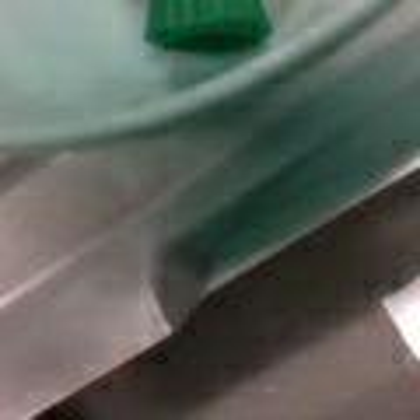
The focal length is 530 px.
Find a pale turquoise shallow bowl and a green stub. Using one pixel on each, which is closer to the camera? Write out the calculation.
Pale turquoise shallow bowl: at (75, 71), depth ≈ 10.0 cm
Green stub: at (211, 26), depth ≈ 8.0 cm
Comparison: 8.0 < 10.0
Closer to the camera: green stub
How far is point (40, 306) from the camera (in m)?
0.11
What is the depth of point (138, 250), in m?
0.10
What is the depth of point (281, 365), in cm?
14.4
